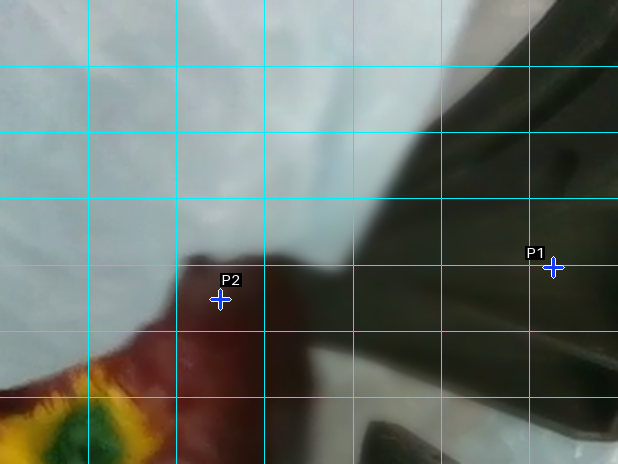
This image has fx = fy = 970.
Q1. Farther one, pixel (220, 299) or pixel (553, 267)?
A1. Pixel (553, 267)

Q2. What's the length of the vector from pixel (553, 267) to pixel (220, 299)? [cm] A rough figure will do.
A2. 6 cm

